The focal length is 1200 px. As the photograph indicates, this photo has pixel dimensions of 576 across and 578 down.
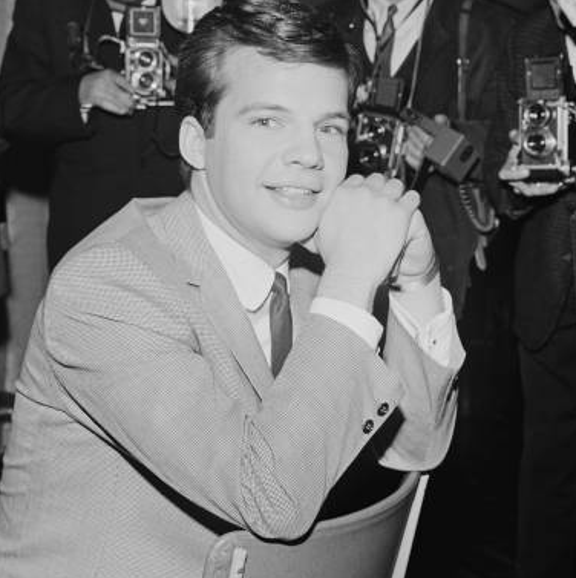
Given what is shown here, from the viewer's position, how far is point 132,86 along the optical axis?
10.6 feet

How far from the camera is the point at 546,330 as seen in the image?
2815mm

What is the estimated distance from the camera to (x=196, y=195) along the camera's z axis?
179cm

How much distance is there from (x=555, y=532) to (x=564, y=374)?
0.40 meters

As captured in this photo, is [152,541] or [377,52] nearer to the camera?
[152,541]

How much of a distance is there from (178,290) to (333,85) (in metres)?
0.38

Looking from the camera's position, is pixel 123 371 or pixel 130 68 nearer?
pixel 123 371

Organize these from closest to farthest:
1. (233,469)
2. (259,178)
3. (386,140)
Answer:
(233,469) < (259,178) < (386,140)

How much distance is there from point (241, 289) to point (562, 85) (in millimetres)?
1292

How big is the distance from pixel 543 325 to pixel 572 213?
0.89ft

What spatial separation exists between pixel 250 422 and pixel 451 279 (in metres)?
1.96

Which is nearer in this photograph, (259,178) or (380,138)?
(259,178)

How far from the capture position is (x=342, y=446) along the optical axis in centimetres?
143

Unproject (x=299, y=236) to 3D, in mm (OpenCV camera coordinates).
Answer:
(16, -74, 1706)

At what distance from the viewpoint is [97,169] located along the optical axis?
3.44 meters

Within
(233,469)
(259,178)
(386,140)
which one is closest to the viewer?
(233,469)

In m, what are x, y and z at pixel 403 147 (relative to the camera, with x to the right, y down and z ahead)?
(0.30, -0.37, 3.13)

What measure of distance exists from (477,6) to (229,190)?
6.19ft

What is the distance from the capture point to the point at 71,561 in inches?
59.4

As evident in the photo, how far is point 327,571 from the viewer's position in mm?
1386

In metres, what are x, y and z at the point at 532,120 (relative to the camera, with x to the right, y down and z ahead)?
(0.55, -0.38, 2.71)

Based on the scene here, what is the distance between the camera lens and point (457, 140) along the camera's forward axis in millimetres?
3074

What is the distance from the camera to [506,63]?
2943 mm
